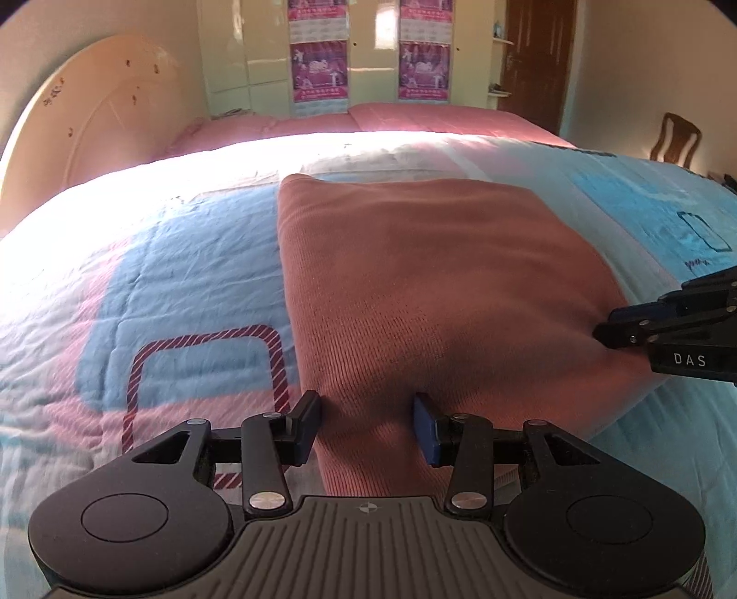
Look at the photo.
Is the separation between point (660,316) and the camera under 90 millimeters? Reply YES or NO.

NO

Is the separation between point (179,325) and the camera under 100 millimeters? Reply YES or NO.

NO

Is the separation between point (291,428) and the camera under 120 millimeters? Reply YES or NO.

YES

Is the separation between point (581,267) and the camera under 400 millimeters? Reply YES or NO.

YES

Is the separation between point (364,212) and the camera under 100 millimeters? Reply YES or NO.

NO

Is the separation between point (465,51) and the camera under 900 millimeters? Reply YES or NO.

NO

